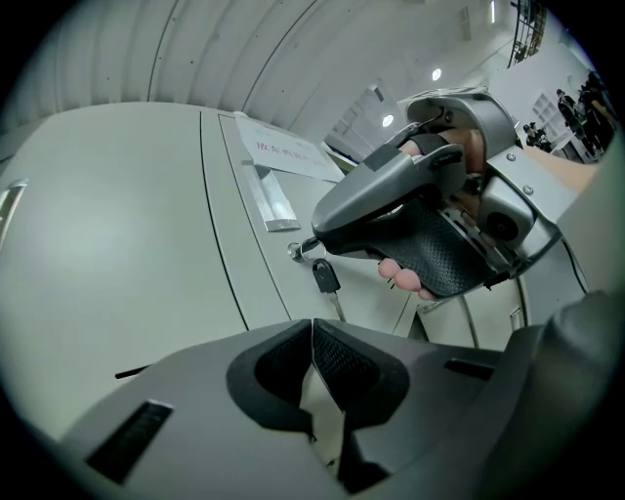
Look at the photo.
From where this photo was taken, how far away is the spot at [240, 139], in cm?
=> 18 cm
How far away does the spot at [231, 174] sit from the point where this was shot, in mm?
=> 140 mm
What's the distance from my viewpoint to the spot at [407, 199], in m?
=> 0.10 m
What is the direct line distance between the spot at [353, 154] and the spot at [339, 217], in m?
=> 5.83 m
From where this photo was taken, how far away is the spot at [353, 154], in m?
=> 4.71 m
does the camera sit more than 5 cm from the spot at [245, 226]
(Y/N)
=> Y
